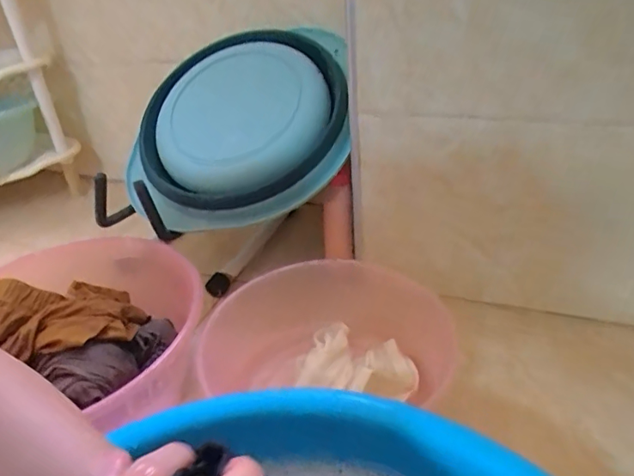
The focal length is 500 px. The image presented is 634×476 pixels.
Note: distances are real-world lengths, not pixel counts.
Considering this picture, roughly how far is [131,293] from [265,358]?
0.22 metres

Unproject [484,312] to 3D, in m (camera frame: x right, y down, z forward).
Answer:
(0.240, 0.106, 0.719)

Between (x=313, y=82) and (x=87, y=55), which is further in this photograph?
(x=87, y=55)

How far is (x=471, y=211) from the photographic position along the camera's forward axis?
0.68 m

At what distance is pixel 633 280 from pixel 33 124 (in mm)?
1136

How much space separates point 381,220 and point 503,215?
168 mm

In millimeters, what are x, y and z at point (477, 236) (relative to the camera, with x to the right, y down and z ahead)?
(222, -2, 696)

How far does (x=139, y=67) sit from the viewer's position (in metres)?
1.01

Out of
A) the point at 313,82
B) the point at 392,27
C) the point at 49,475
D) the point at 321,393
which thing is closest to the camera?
the point at 49,475

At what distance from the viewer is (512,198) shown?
26.09 inches

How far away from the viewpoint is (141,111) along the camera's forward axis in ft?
3.50

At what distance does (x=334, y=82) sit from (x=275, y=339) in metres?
0.39

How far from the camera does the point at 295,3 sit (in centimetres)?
81.7

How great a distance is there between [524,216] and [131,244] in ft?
1.79

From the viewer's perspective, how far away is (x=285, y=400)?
409 mm

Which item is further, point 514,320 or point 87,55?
point 87,55

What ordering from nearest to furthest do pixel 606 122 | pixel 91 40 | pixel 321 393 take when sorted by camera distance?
pixel 321 393
pixel 606 122
pixel 91 40

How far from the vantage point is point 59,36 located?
3.376 feet

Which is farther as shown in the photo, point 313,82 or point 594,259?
point 313,82

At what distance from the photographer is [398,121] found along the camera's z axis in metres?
0.65

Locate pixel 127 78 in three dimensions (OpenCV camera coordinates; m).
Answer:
(-0.392, -0.330, 1.038)

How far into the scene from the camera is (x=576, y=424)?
1.864 feet

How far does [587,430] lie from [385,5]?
0.53m
